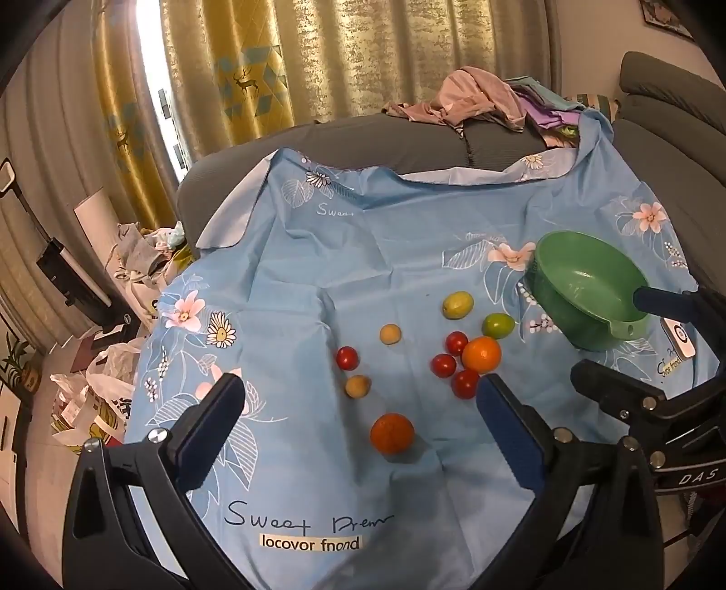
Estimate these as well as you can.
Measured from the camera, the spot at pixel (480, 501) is 0.182 m away.
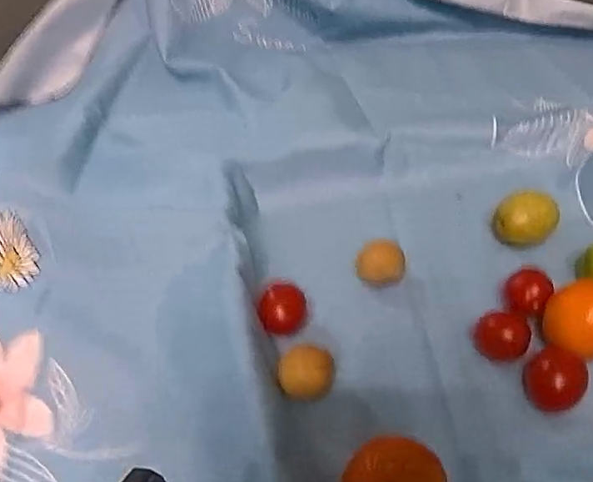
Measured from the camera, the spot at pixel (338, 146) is 0.342 m away.
